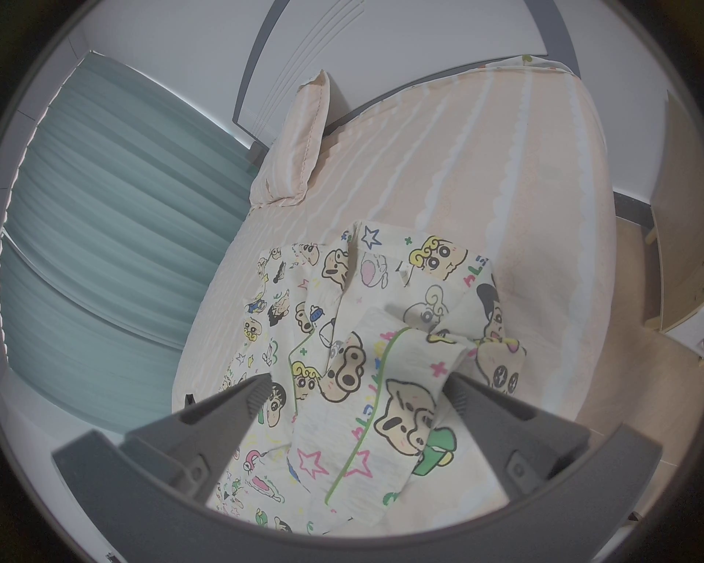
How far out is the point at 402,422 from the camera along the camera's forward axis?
9.1 cm

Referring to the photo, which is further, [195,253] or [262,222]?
[195,253]

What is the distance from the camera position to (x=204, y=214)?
1.188 metres

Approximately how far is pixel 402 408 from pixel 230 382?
372mm

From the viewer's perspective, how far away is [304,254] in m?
0.271

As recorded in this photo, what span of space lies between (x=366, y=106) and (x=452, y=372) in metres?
0.697

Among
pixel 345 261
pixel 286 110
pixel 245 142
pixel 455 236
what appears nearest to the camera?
pixel 455 236

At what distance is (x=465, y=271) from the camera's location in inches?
4.89

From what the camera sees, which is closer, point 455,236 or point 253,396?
point 253,396

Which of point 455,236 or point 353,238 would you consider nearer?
point 455,236

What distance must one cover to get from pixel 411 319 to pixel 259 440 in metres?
0.259

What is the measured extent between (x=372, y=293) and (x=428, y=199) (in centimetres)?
12.2

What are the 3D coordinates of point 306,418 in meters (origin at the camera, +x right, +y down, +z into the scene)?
(-0.033, 0.099, 0.119)

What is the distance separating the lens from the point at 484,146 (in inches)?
6.54

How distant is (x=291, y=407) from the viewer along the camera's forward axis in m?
0.183

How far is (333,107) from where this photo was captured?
1.698ft

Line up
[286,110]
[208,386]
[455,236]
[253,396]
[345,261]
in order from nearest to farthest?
[253,396] → [455,236] → [345,261] → [208,386] → [286,110]

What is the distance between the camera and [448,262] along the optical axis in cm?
13.7

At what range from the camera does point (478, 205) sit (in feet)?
0.491

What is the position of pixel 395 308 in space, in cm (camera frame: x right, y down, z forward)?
(3.8, 2.3, 16.1)

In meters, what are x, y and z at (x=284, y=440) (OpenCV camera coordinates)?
(-0.074, 0.175, 0.166)

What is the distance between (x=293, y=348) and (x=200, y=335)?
0.816 metres

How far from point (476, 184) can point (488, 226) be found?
0.056 m
